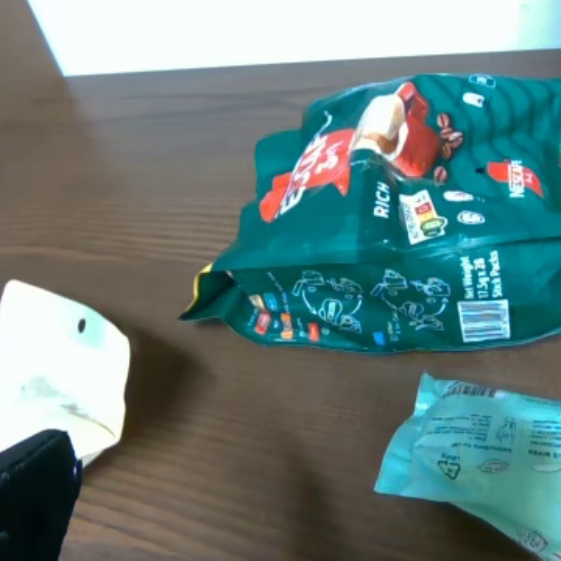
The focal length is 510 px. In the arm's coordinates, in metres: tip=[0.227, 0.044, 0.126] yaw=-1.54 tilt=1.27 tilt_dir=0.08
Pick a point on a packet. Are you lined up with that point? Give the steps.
Packet: pixel (413, 248)
Where the gripper would land if it went straight down: below the picture
Error right in the picture ~ 0.034 m
Error up in the picture ~ 0.133 m
Picture right, in the arm's axes = (cos(yaw), sin(yaw)) = (cos(-1.54), sin(-1.54)) = (0.031, -1.000)
Picture up, in the arm's axes = (-sin(yaw), cos(yaw)) = (1.000, 0.031)
Move = error right * picture right + error up * picture up = 0.034 * (0.031, -1.000) + 0.133 * (1.000, 0.031) = (0.134, -0.030) m
New position = tip + move = (0.227, 0.044) + (0.134, -0.030) = (0.361, 0.014) m
Distance to move = sqrt(0.134**2 + (-0.030)**2) = 0.137 m
Lined up (within 0.02 m)? 0.137 >= 0.02, so no
